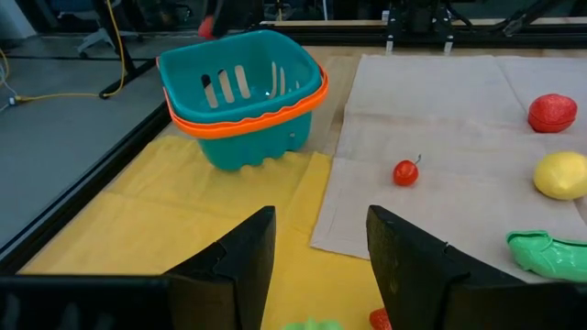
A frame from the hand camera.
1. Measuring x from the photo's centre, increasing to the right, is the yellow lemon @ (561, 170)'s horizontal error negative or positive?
positive
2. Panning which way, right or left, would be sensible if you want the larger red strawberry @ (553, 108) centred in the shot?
right
